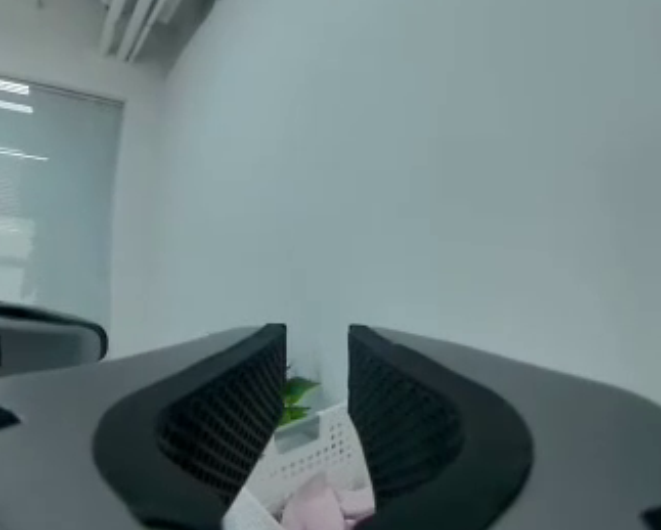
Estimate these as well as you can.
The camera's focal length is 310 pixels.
**Question:** What's the as-the-crow-flies distance from pixel (590, 50) to pixel (103, 52)? Answer in centimetres.
**Answer:** Approximately 288 centimetres.

**Question:** Is pixel (174, 291) more remote from the camera than pixel (152, 158)? Return a boolean.
**Answer:** false

**Question:** Which of these is closer to the viewer: pixel (590, 50) or pixel (103, 52)?
**Answer:** It's pixel (590, 50).

